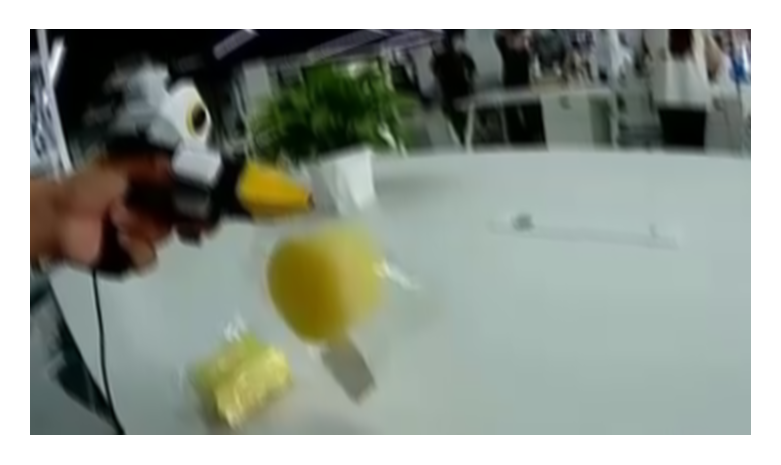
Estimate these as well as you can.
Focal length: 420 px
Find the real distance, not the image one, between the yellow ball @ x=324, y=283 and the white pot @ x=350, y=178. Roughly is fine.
691mm
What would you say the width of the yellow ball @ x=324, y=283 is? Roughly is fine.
80mm
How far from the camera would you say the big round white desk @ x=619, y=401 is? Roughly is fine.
294mm
